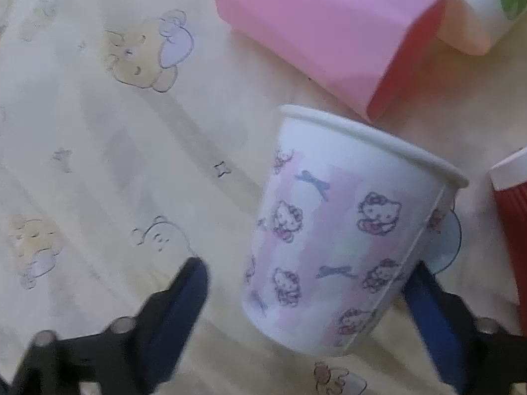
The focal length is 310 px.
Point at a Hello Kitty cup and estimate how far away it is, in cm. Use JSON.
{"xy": [353, 197], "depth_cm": 7.9}
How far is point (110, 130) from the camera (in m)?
0.156
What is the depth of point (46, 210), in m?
0.157
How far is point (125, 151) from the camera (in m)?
0.154
